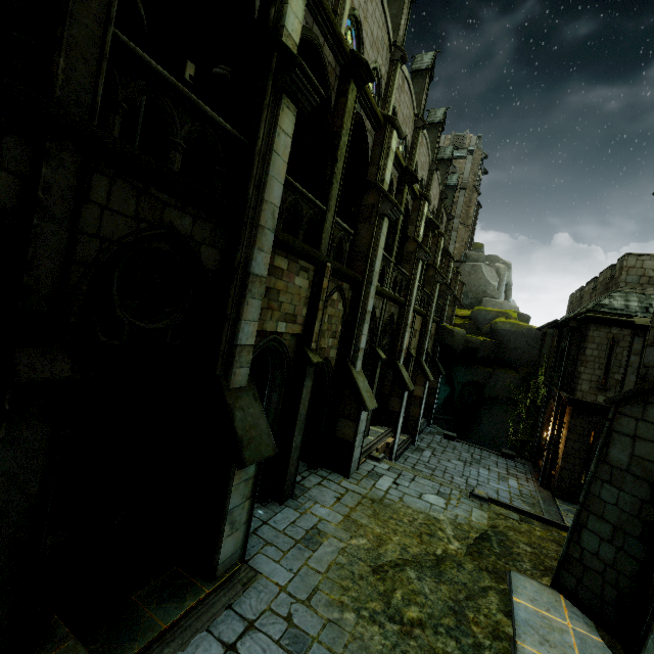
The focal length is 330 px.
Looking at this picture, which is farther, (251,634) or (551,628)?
(551,628)

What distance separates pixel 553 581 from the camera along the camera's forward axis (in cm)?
704

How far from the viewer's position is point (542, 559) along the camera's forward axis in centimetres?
812

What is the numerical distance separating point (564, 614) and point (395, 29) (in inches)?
957

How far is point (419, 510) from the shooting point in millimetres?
9773

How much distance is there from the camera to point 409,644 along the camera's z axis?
5477 millimetres

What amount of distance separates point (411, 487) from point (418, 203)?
13008 mm

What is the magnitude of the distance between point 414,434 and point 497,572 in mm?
14454

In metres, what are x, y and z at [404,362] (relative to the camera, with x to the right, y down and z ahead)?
(4.41, 2.01, 18.67)

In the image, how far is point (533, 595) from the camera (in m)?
6.74

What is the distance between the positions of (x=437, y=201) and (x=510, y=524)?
31.1m

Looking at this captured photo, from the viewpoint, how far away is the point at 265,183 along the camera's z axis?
589cm

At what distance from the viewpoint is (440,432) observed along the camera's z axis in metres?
25.9

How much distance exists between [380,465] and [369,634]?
23.3ft

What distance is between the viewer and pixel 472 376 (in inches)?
1184

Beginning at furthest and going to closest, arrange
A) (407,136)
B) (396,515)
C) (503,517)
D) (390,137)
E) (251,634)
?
(407,136) > (390,137) > (503,517) > (396,515) > (251,634)

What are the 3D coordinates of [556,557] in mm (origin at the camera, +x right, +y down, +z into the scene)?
(5782, 5808, 8242)

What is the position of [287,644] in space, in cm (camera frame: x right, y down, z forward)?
(-61, 495, 511)

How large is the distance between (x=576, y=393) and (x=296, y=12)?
19246 millimetres

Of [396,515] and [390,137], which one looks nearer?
[396,515]

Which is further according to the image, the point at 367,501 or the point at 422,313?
the point at 422,313

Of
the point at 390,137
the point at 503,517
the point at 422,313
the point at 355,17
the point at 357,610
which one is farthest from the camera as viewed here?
the point at 422,313

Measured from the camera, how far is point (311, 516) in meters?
8.47
